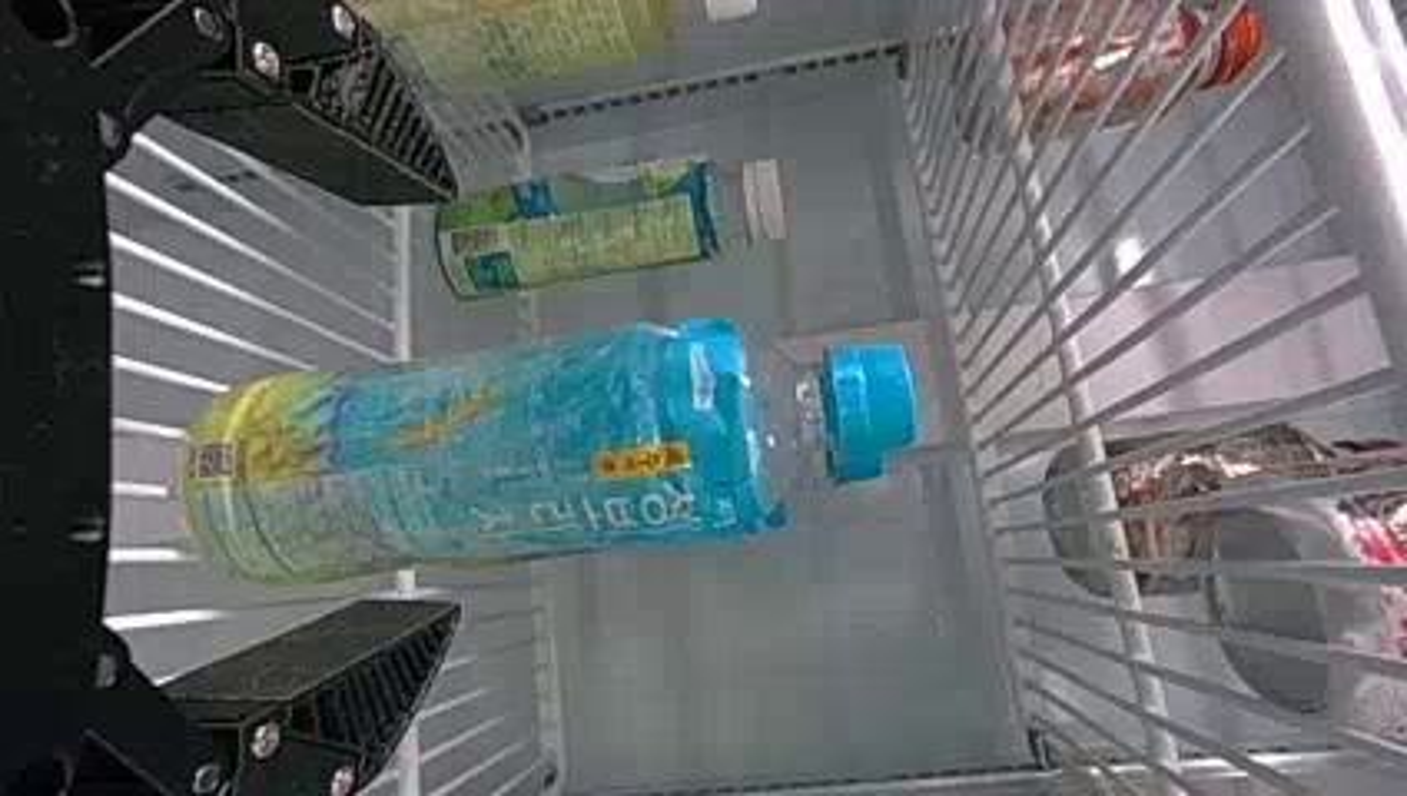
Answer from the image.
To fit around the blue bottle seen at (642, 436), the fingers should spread 5.9 centimeters.
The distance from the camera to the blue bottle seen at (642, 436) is 18.5 centimeters.
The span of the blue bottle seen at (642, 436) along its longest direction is 20.3 centimeters.
